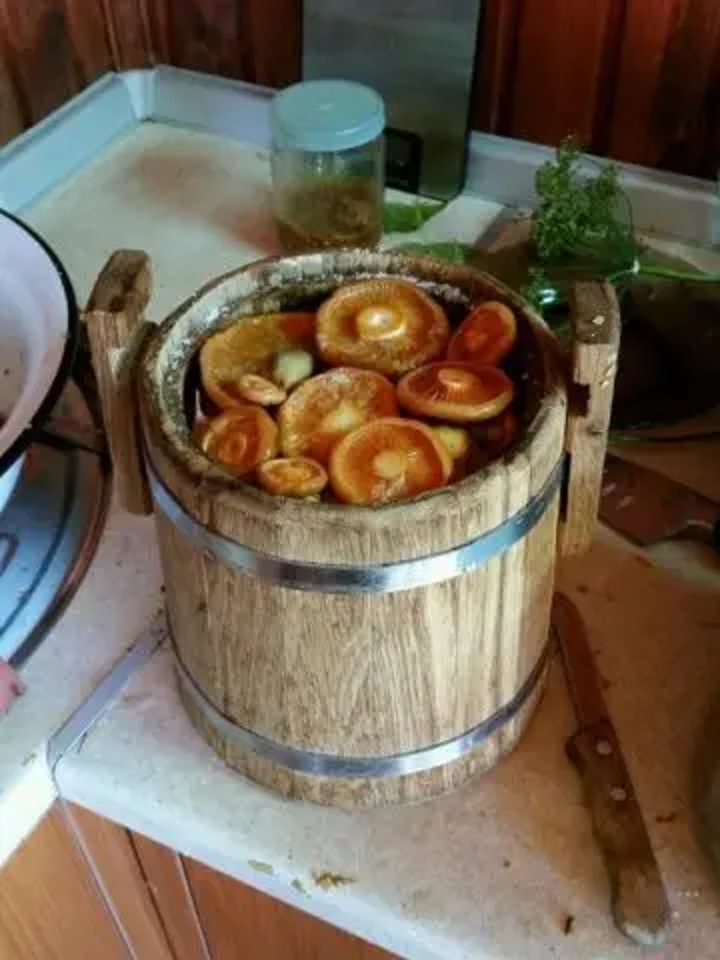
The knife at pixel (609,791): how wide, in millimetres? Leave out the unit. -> 24
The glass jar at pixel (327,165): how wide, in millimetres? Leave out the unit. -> 89
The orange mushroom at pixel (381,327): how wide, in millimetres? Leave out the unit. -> 73
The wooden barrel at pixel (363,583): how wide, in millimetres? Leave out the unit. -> 227
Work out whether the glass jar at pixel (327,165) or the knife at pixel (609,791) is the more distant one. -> glass jar
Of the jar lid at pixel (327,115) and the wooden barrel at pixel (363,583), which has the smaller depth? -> wooden barrel
